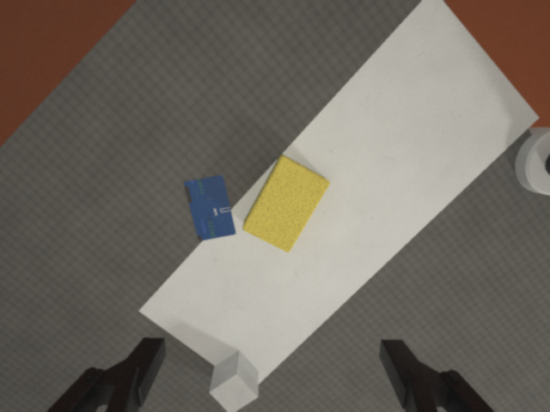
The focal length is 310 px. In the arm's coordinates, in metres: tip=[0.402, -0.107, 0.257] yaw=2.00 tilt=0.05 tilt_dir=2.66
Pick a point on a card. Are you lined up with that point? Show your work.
Card: at (210, 208)
Going straight down, the gripper lands at: (266, 212)
Error right in the image ≈ -0.078 m
Error up in the image ≈ -0.002 m
Image right, in the arm's axes = (cos(yaw), sin(yaw)) = (cos(2.00), sin(2.00)) = (-0.416, 0.909)
Image up, in the arm's axes = (-sin(yaw), cos(yaw)) = (-0.909, -0.416)
Move = error right * image right + error up * image up = -0.078 * (-0.416, 0.909) + (-0.002) * (-0.909, -0.416) = (0.034, -0.070) m
Goal = tip + move = (0.402, -0.107) + (0.034, -0.070) = (0.436, -0.177) m
Distance to move = sqrt(0.034^2 + (-0.070)^2) = 0.078 m
Lined up (within 0.02 m)? 0.078 >= 0.02, so no
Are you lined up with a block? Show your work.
Block: at (235, 382)
Going straight down, the gripper lands at: (266, 212)
Error right in the image ≈ -0.044 m
Error up in the image ≈ -0.243 m
Image right, in the arm's axes = (cos(yaw), sin(yaw)) = (cos(2.00), sin(2.00)) = (-0.416, 0.909)
Image up, in the arm's axes = (-sin(yaw), cos(yaw)) = (-0.909, -0.416)
Move = error right * image right + error up * image up = -0.044 * (-0.416, 0.909) + (-0.243) * (-0.909, -0.416) = (0.239, 0.061) m
Goal = tip + move = (0.402, -0.107) + (0.239, 0.061) = (0.641, -0.046) m
Distance to move = sqrt(0.239^2 + 0.061^2) = 0.247 m
Lined up (within 0.02 m)? 0.247 >= 0.02, so no
